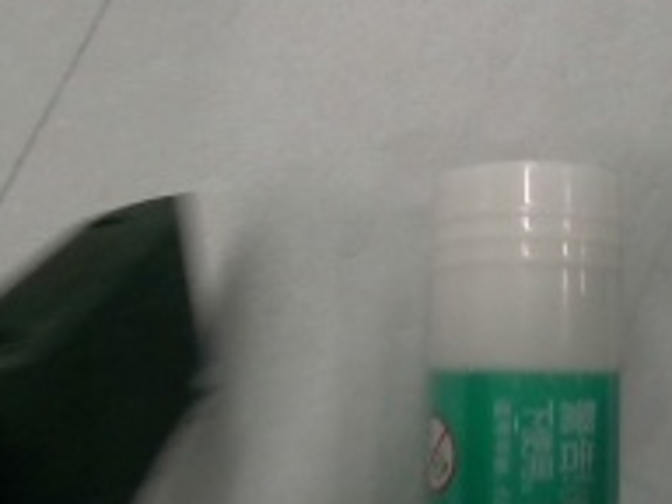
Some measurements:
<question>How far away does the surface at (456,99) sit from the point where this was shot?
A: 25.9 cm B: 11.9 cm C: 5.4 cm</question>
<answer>B</answer>
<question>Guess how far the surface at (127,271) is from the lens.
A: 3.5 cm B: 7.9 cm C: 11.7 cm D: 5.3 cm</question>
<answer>B</answer>
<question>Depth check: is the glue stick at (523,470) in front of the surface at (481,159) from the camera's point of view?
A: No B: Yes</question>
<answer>B</answer>
